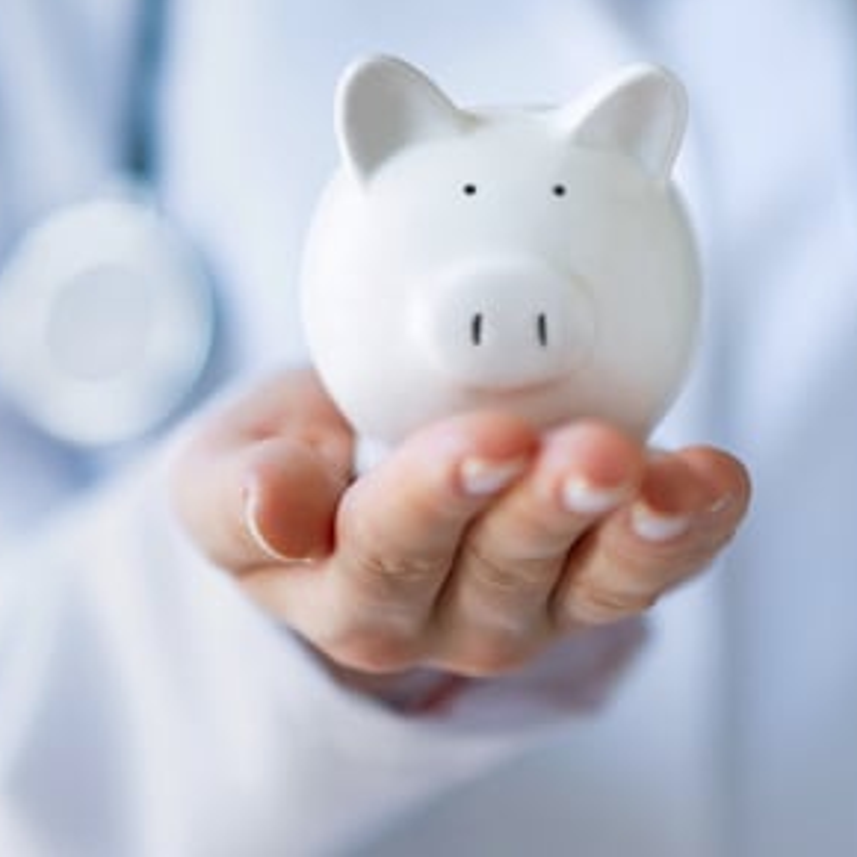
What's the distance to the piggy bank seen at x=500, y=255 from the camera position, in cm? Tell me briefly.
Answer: Estimated at 61.2 cm.
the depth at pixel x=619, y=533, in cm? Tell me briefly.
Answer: Depth: 60.6 cm.
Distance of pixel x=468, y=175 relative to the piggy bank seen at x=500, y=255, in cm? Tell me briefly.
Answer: Close to 2.0 cm.
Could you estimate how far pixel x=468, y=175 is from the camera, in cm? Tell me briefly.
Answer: Roughly 62.6 cm from the viewpoint.
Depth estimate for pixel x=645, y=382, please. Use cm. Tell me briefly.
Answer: 63.2 cm, roughly.
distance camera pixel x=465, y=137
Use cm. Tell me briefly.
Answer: The camera is 63.8 cm from pixel x=465, y=137.
